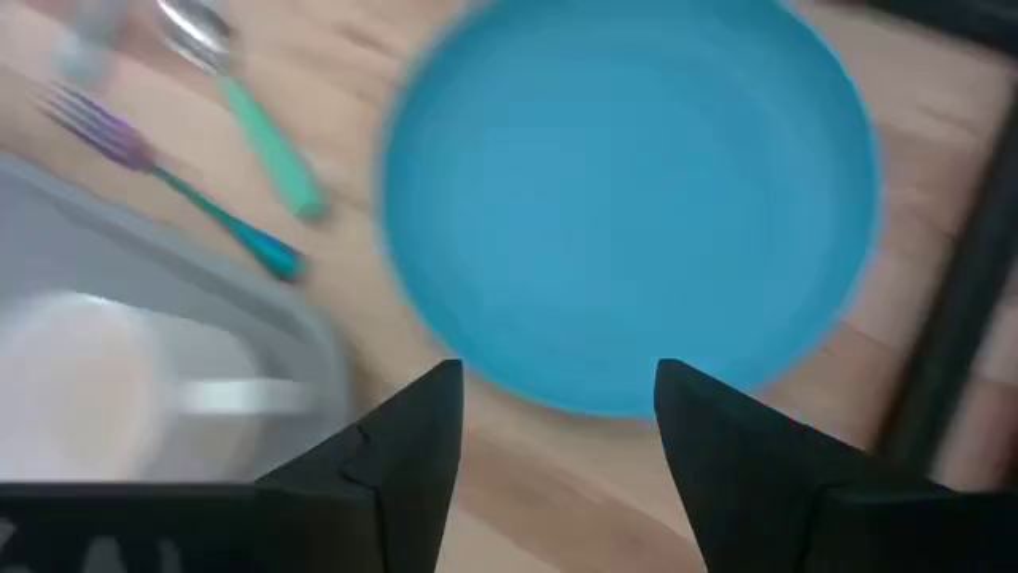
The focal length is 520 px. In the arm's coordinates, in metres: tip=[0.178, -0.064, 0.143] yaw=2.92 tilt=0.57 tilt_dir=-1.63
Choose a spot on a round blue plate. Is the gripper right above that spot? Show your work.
Round blue plate: at (638, 190)
Spot straight below the gripper: (561, 387)
Error right in the picture ~ 0.048 m
Error up in the picture ~ 0.116 m
Picture right, in the arm's axes = (cos(yaw), sin(yaw)) = (cos(2.92), sin(2.92)) = (-0.976, 0.220)
Picture up, in the arm's axes = (-sin(yaw), cos(yaw)) = (-0.220, -0.976)
Move = error right * picture right + error up * picture up = 0.048 * (-0.976, 0.220) + 0.116 * (-0.220, -0.976) = (-0.072, -0.103) m
New position = tip + move = (0.178, -0.064) + (-0.072, -0.103) = (0.106, -0.167) m
Length of the move = sqrt((-0.072)**2 + (-0.103)**2) = 0.126 m
Lined up (within 0.02 m)? 0.126 >= 0.02, so no
